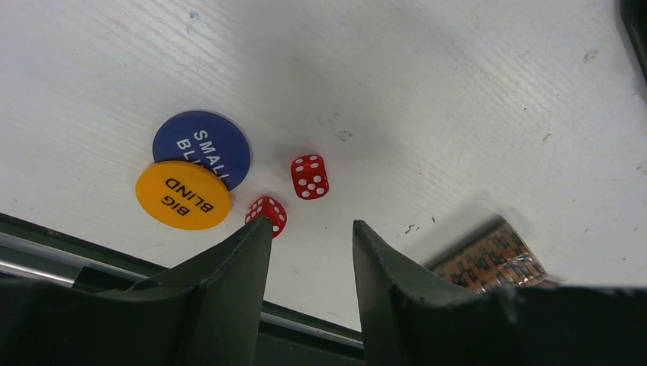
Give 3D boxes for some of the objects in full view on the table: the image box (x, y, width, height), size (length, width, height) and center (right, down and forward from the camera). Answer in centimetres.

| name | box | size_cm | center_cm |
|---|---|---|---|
| red die | [291, 155, 38, 45] | [1.8, 1.7, 1.6] | [-0.7, -0.4, 17.4] |

